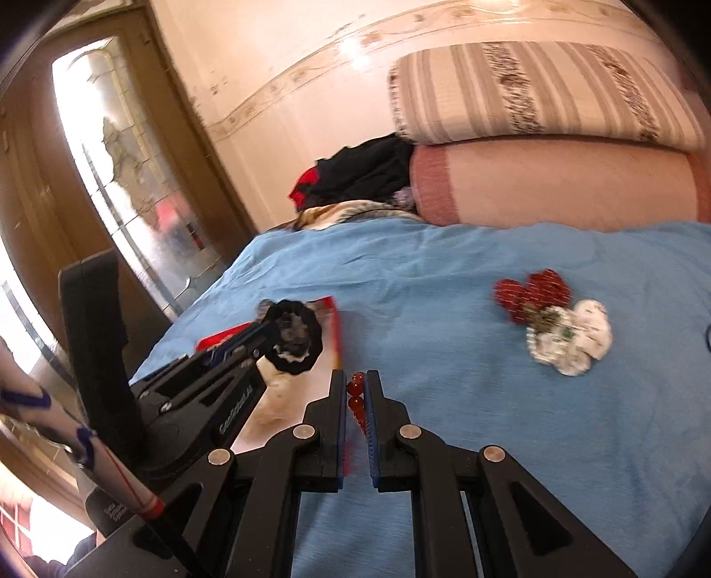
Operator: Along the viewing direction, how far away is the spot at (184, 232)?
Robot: Looks like 0.941m.
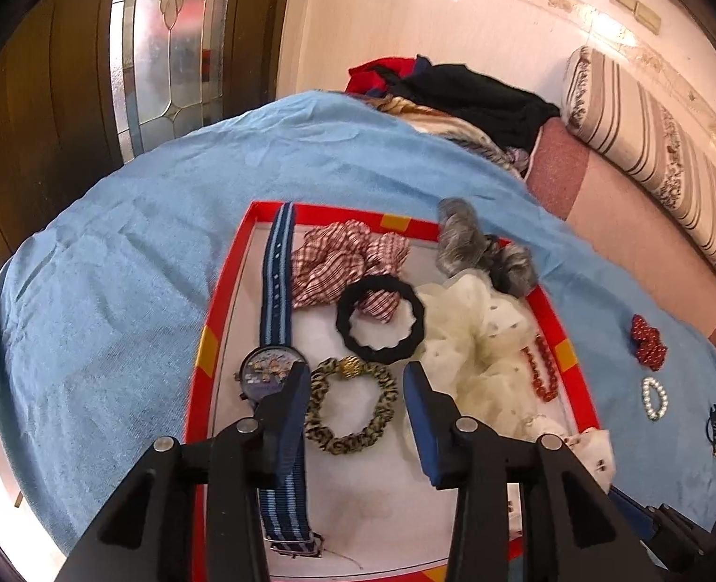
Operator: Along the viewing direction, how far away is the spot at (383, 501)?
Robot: Looks like 0.122m.
